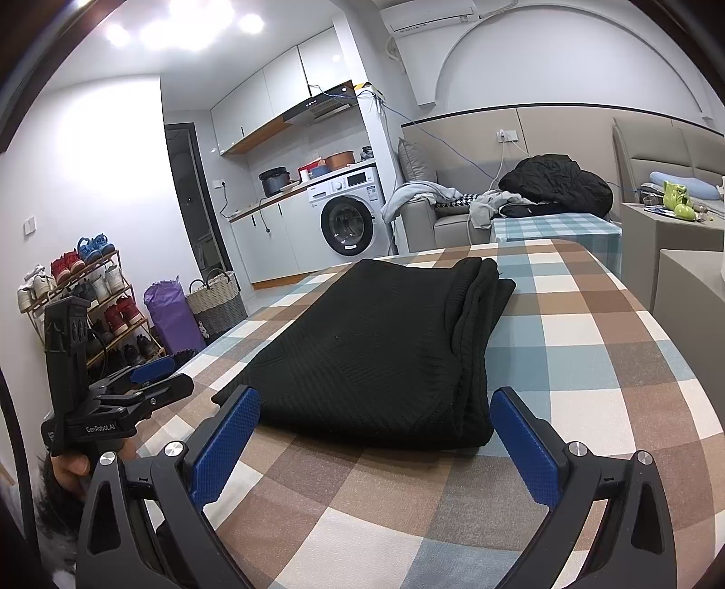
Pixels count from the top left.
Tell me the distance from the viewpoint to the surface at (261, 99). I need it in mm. It's 2370 millimeters away.
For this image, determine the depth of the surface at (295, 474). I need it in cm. Close to 17.9 centimeters.
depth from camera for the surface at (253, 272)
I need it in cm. Approximately 336.3 centimeters.
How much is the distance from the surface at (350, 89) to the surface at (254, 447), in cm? My estimate is 295.8 centimeters.
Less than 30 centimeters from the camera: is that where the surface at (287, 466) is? Yes.
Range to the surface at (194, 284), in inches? Its depth is about 79.1 inches.
